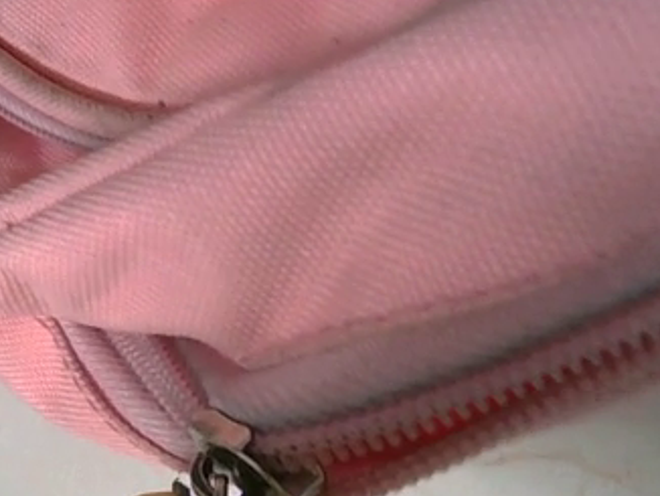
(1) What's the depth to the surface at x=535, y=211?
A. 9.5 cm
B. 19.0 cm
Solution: A. 9.5 cm
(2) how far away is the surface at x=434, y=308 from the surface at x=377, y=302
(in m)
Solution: 0.007 m
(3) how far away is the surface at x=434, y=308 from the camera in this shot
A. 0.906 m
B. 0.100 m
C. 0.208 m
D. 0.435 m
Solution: B. 0.100 m
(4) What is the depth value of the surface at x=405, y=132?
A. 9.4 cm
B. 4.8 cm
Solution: A. 9.4 cm
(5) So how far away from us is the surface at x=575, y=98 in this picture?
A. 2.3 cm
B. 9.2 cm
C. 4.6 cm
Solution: B. 9.2 cm
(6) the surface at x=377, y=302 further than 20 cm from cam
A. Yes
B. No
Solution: B. No
